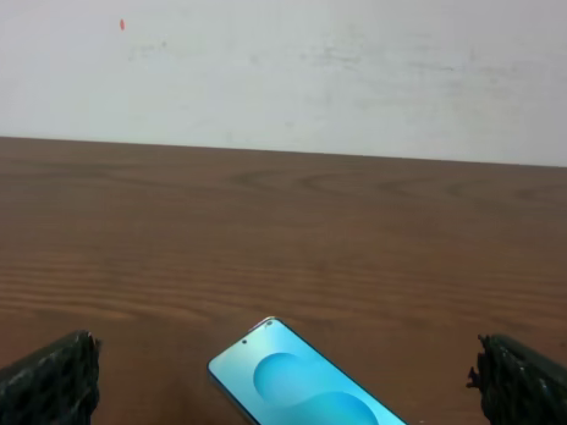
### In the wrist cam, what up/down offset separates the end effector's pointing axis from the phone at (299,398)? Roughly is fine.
15cm down.

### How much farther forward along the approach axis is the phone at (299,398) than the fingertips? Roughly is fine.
11cm.

